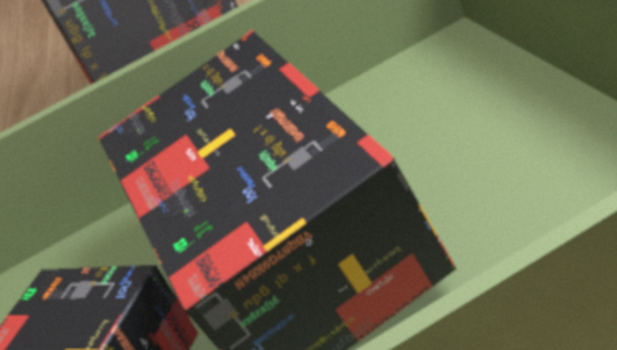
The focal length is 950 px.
- Which is farther away in this picture, pixel (x=27, y=87) or pixel (x=526, y=89)?
- pixel (x=27, y=87)
- Which object has the greater depth, pixel (x=193, y=185) or pixel (x=89, y=264)?
- pixel (x=89, y=264)
- What is the depth value of pixel (x=125, y=102)?
- 53.6 cm
- Pixel (x=15, y=38) or pixel (x=4, y=223), farther from camera?
- pixel (x=15, y=38)
- How far off is pixel (x=27, y=87) from pixel (x=193, y=185)?
- 40.7 cm
